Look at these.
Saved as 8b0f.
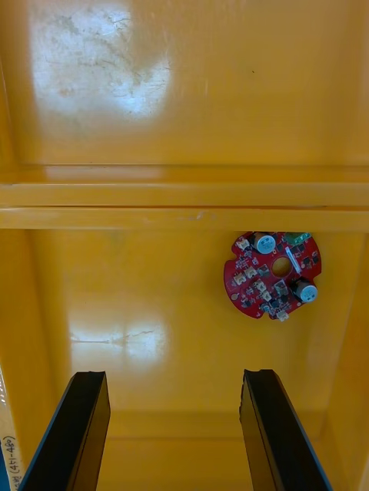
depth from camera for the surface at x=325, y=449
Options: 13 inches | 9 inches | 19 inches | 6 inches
13 inches
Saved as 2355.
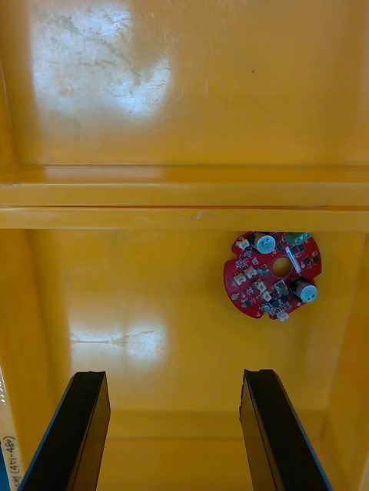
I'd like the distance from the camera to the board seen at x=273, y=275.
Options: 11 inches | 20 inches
11 inches
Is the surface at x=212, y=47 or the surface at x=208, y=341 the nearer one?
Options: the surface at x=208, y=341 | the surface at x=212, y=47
the surface at x=212, y=47
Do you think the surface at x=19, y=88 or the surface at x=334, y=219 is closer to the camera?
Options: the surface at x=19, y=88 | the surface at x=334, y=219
the surface at x=334, y=219
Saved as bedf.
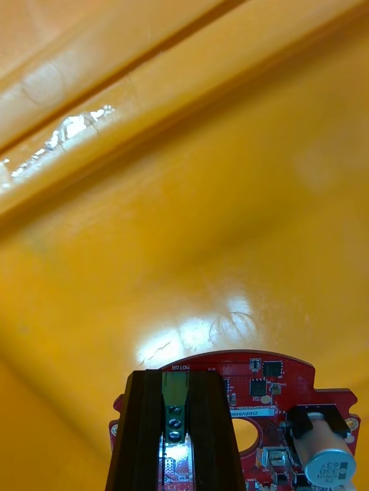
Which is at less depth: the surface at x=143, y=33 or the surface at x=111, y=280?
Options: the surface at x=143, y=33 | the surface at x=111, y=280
the surface at x=143, y=33
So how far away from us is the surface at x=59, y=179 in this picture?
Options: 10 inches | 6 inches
6 inches
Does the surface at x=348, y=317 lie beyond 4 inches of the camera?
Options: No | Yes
Yes
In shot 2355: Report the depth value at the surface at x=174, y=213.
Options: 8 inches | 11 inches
8 inches
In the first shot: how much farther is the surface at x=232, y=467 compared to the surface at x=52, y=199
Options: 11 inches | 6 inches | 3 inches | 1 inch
6 inches
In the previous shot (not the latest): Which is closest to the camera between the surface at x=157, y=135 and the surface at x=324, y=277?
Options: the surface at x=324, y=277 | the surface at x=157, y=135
the surface at x=157, y=135
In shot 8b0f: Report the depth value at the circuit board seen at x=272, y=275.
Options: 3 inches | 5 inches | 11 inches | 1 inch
11 inches
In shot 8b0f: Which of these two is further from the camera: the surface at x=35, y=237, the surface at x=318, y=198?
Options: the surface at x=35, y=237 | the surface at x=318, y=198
the surface at x=35, y=237
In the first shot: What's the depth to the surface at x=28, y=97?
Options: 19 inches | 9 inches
9 inches
